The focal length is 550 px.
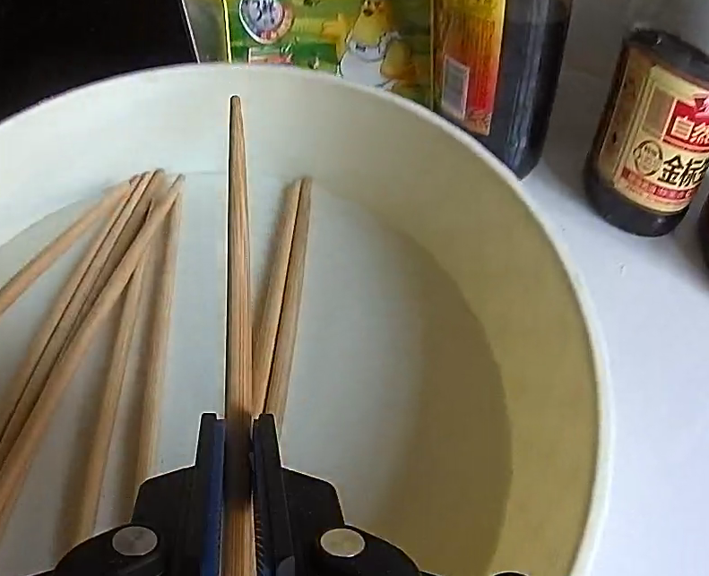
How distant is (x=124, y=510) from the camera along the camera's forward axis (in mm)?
162

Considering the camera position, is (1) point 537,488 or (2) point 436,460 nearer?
(1) point 537,488

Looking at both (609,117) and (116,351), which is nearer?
(116,351)

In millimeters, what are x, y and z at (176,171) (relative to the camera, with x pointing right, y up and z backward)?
(-87, 59, -260)

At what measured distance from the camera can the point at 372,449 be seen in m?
0.182

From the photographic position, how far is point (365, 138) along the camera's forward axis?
0.736ft

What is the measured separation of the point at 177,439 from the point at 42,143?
15.6cm

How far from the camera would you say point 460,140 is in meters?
0.191

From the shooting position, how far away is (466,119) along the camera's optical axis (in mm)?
265

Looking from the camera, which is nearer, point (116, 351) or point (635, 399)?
point (116, 351)

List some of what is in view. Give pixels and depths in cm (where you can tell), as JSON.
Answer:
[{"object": "counter", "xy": [706, 414]}, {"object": "plate", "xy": [545, 324], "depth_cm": 16.7}]

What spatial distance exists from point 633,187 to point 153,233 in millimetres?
236

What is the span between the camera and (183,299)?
0.217 metres

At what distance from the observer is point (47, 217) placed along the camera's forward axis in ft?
0.810

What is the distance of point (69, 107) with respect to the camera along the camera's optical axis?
221mm

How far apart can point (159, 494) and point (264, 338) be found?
11.8 cm

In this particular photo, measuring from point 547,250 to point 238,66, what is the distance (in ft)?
0.490

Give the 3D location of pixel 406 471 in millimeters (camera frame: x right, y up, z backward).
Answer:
(19, -61, -178)
